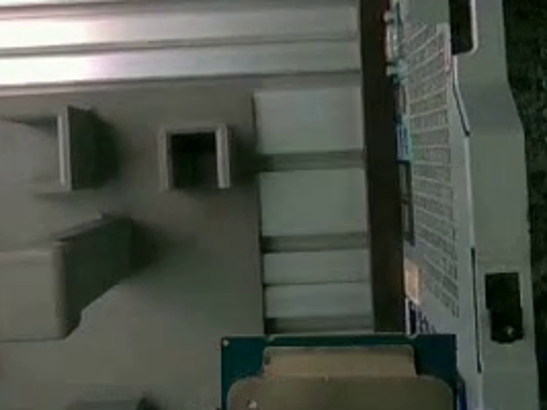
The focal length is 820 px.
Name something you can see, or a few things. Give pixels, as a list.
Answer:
- grey fixture plate (31, 247)

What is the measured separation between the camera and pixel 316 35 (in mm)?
396

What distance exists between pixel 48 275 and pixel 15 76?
0.577 feet

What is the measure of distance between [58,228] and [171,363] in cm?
8.5

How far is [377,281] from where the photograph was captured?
385 mm

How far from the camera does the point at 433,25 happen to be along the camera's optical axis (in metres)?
0.268

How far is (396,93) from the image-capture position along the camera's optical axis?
36.8 cm

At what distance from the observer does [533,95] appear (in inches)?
14.74

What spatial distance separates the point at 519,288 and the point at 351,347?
0.084m

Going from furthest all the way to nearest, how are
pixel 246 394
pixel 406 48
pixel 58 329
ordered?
pixel 406 48, pixel 58 329, pixel 246 394

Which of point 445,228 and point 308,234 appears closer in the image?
point 445,228

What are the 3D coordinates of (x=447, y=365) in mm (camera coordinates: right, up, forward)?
(35, -32, 165)

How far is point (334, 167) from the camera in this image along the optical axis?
15.77 inches

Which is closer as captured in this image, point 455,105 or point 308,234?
point 455,105

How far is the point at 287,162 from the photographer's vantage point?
40.2 centimetres

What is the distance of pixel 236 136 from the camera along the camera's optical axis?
0.395 meters

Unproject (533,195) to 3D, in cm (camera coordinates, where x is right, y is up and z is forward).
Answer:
(12.2, 0.5, 37.8)

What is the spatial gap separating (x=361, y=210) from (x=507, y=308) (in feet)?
0.569
